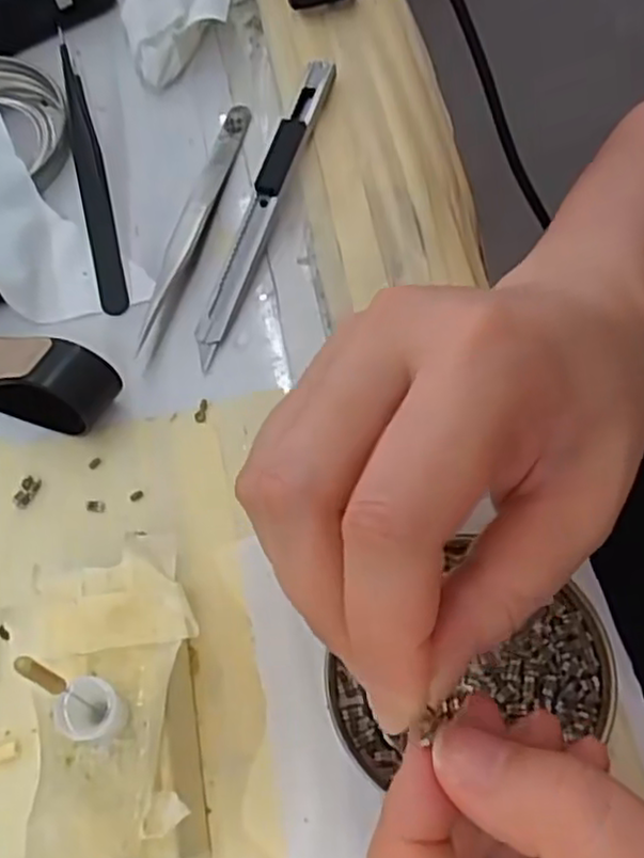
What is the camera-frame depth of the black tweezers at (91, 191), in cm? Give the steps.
Edge pixels: (63, 33), (118, 315)
Physical size parallel to the image plane ~ 11.2 cm
Size in the image = sqrt((118 - 63)**2 + (315 - 33)**2) = 287 px
Focal length ~ 730 px
Distance from the camera = focal length * physical size / size in the image = 730 * 11.2 / 287 = 28.5 cm
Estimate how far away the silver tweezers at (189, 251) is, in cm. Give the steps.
Edge pixels: (242, 105), (138, 359)
Physical size parallel to the image plane ~ 10.4 cm
Size in the image = sqrt((242 - 138)**2 + (359 - 105)**2) = 274 px
Distance from the camera = focal length * physical size / size in the image = 730 * 10.4 / 274 = 27.7 cm
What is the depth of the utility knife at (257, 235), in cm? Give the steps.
Edge pixels: (323, 61), (201, 363)
Physical size parallel to the image plane ~ 12.2 cm
Size in the image = sqrt((323 - 201)**2 + (363 - 61)**2) = 326 px
Distance from the camera = focal length * physical size / size in the image = 730 * 12.2 / 326 = 27.3 cm
